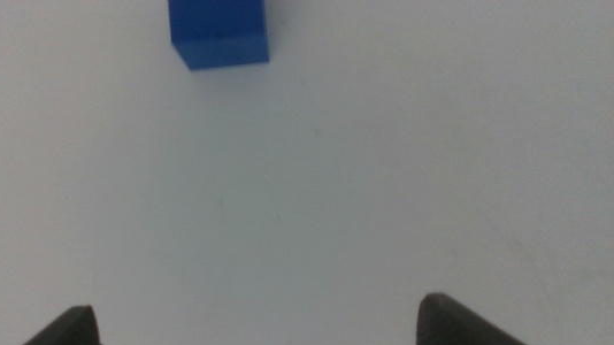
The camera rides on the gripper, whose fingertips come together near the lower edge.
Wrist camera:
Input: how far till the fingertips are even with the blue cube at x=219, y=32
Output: About 0.191m.
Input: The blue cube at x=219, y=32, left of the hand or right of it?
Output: Left, no doubt.
